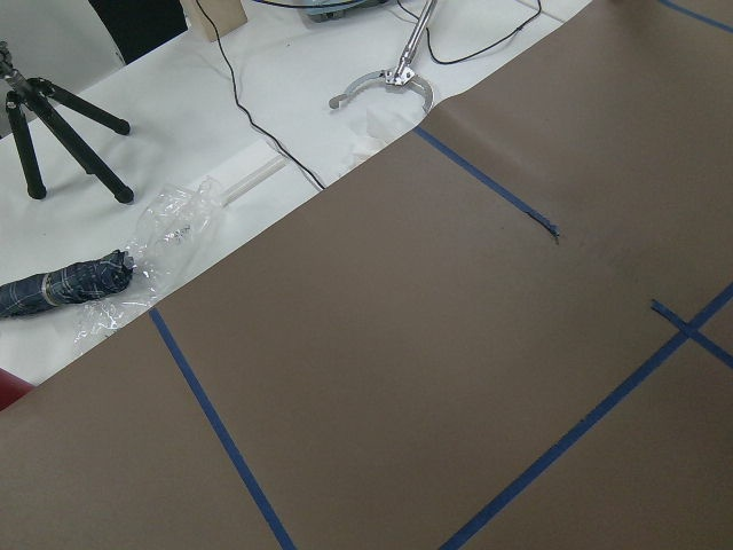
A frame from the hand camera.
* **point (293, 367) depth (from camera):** 54.9 centimetres
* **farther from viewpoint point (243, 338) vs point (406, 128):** point (406, 128)
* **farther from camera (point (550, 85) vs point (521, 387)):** point (550, 85)
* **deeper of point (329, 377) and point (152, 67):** point (152, 67)
